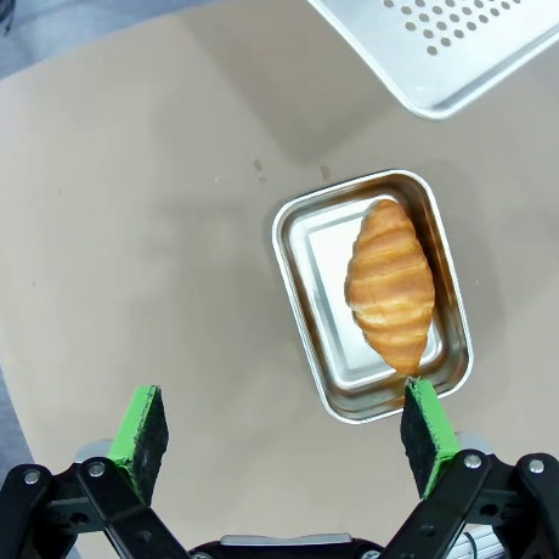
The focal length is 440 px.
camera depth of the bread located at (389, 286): 33.0 cm
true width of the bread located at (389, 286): 7.1 cm
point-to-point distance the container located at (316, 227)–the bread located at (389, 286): 8.1 cm
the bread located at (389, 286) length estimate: 12.1 cm
